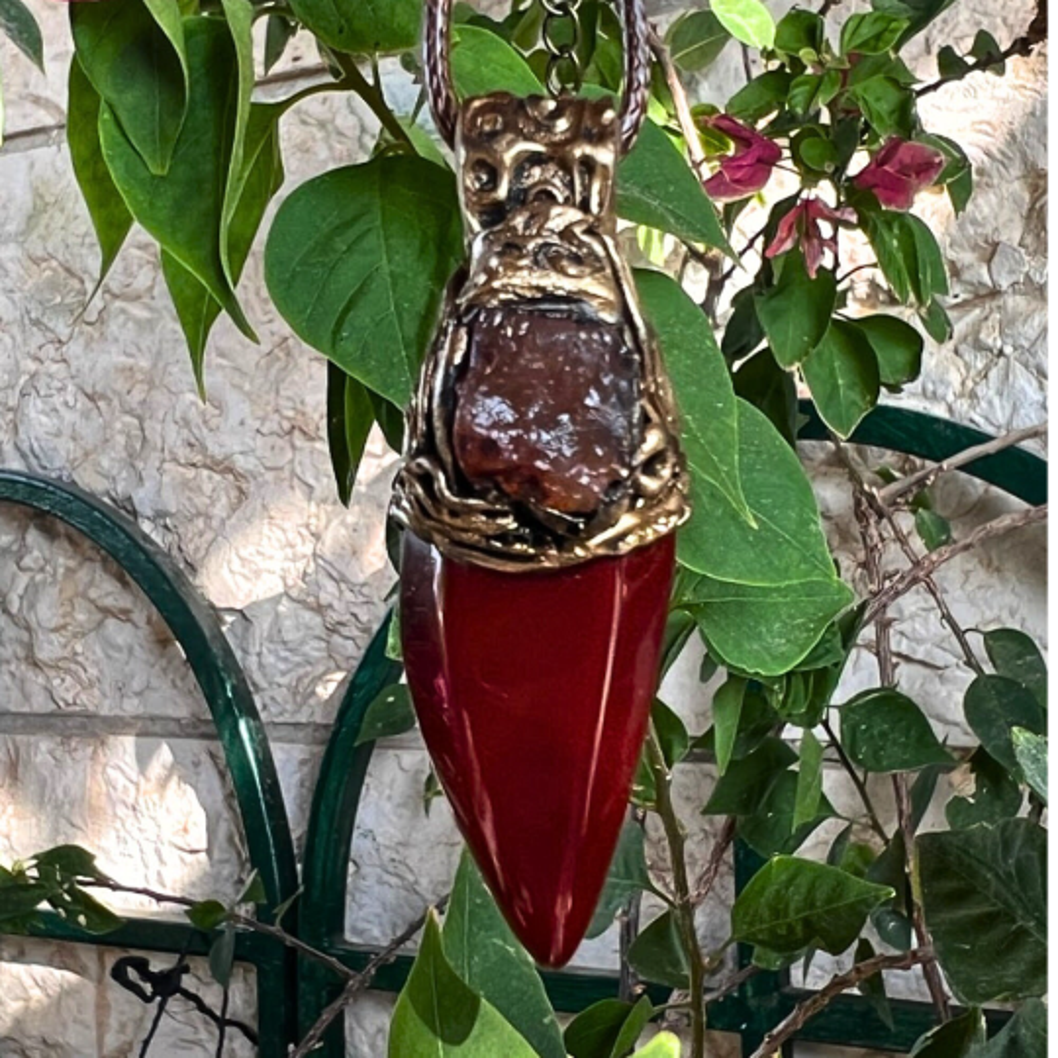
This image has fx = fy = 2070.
viewer distance to pixel (265, 741): 81.7 cm
pixel (578, 565) depth from viewpoint: 31.8 cm
lens-to-twig at (230, 917) distance: 73.4 cm
lens-to-pixel (510, 557) distance: 31.7 cm
distance camera to the branch at (835, 992): 52.2 cm
pixel (55, 377) z distance from camera: 90.3 cm
